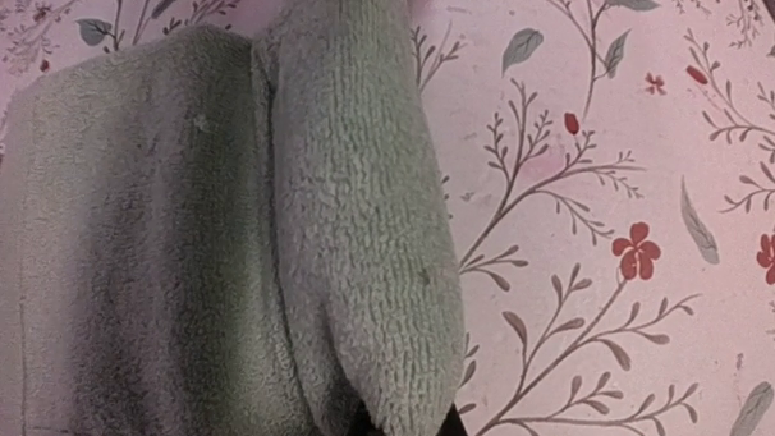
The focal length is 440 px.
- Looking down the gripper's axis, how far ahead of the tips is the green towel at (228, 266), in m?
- About 0.022 metres, forward only.
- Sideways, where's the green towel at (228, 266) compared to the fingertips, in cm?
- Best guess: 4.5 centimetres to the left.
